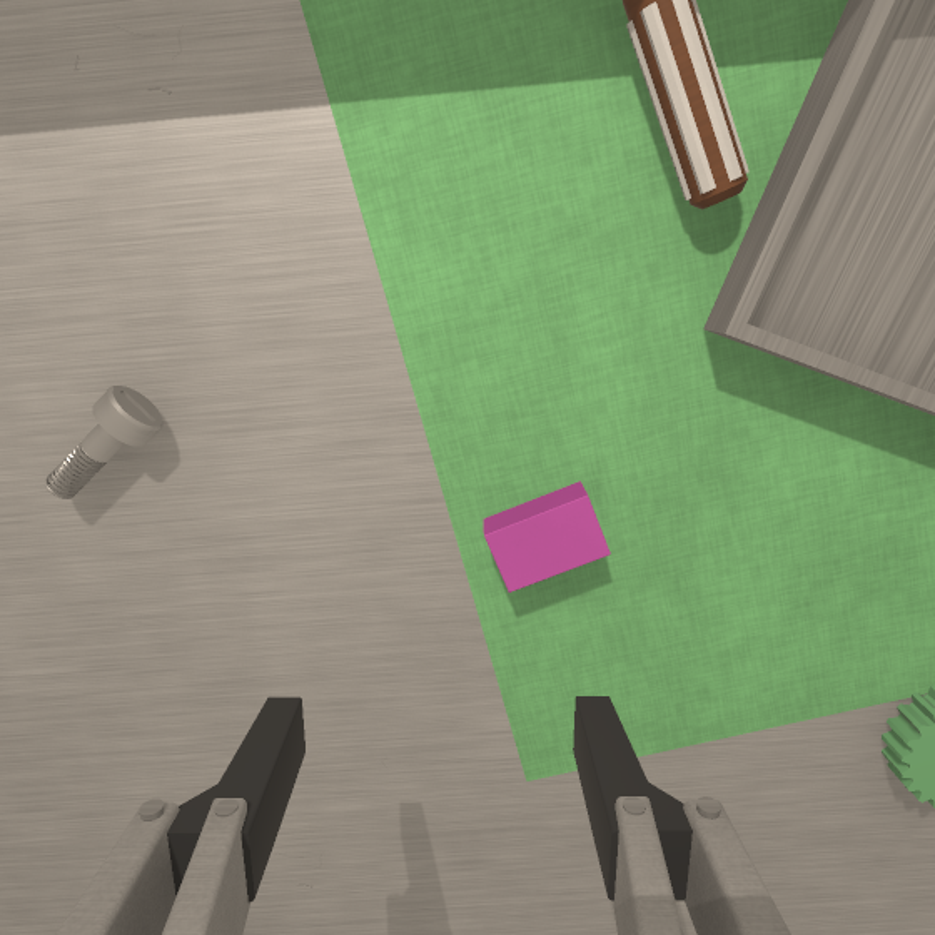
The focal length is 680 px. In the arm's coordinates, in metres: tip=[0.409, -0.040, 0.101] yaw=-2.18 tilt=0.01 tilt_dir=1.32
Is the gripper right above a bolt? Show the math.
Bolt: pixel (114, 429)
Spot straight below the gripper: (450, 565)
Gap right in the image ≈ -0.120 m
Gap up in the image ≈ 0.062 m
Image right, in the arm's axes = (cos(yaw), sin(yaw)) = (cos(-2.18), sin(-2.18)) = (-0.572, -0.820)
Image up, in the arm's axes = (-sin(yaw), cos(yaw)) = (0.820, -0.572)
Move = gap right × image right + gap up × image up = -0.120 × (-0.572, -0.820) + 0.062 × (0.820, -0.572) = (0.119, 0.063) m
Goal = tip + move = (0.409, -0.040) + (0.119, 0.063) = (0.528, 0.023) m
Distance to move = √(0.119² + 0.063²) = 0.135 m
Lined up (within 0.02 m)? 0.135 ≥ 0.02, so no
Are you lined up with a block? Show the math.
Block: pixel (545, 536)
Spot straight below the gripper: (450, 565)
Gap right in the image ≈ 0.037 m
Gap up in the image ≈ 0.021 m
Image right, in the arm's axes = (cos(yaw), sin(yaw)) = (cos(-2.18), sin(-2.18)) = (-0.572, -0.820)
Image up, in the arm's axes = (-sin(yaw), cos(yaw)) = (0.820, -0.572)
Move = gap right × image right + gap up × image up = 0.037 × (-0.572, -0.820) + 0.021 × (0.820, -0.572) = (-0.004, -0.042) m
Goal = tip + move = (0.409, -0.040) + (-0.004, -0.042) = (0.405, -0.082) m
Distance to move = √((-0.004)² + (-0.042)²) = 0.042 m
Lined up (within 0.02 m)? 0.042 ≥ 0.02, so no
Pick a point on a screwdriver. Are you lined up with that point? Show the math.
Screwdriver: pixel (688, 99)
Spot straight below the gripper: (450, 565)
Gap right in the image ≈ 0.078 m
Gap up in the image ≈ 0.170 m
Image right, in the arm's axes = (cos(yaw), sin(yaw)) = (cos(-2.18), sin(-2.18)) = (-0.572, -0.820)
Image up, in the arm's axes = (-sin(yaw), cos(yaw)) = (0.820, -0.572)
Move = gap right × image right + gap up × image up = 0.078 × (-0.572, -0.820) + 0.170 × (0.820, -0.572) = (0.095, -0.161) m
Goal = tip + move = (0.409, -0.040) + (0.095, -0.161) = (0.504, -0.201) m
Distance to move = √(0.095² + (-0.161)²) = 0.187 m
Lined up (within 0.02 m)? 0.187 ≥ 0.02, so no
